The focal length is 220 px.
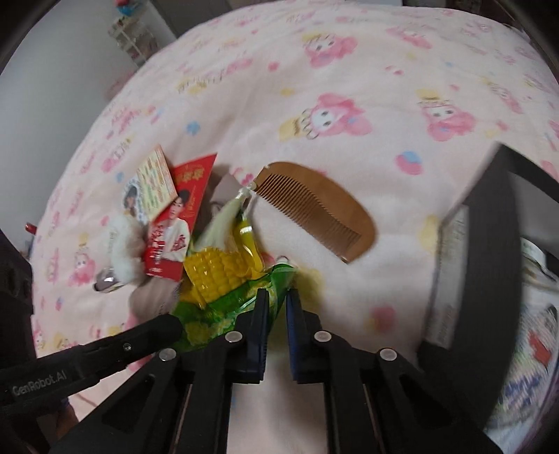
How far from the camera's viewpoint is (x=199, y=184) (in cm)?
20.7

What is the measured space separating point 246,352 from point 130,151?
1.196 feet

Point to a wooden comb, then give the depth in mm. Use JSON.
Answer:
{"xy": [314, 210], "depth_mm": 178}

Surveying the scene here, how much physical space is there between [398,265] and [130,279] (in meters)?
0.263

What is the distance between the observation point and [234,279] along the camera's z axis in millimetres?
148

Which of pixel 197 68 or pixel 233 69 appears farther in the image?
pixel 197 68

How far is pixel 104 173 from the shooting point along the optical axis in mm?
299

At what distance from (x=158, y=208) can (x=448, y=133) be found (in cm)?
34.8

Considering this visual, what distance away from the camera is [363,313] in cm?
13.9

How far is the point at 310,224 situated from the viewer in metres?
0.176

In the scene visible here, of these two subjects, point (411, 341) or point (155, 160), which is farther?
point (155, 160)

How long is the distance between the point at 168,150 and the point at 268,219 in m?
0.178

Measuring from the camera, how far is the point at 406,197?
161 millimetres

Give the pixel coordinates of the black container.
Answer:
(489, 272)

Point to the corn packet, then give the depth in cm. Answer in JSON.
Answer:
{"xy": [217, 269], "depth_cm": 14.9}

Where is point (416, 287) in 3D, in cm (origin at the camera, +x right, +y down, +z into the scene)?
(10.8, 3.8, 13.9)

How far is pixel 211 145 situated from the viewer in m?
0.243

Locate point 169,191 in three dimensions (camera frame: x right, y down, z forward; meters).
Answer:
(-0.123, -0.053, 0.221)

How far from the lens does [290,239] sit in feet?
0.581
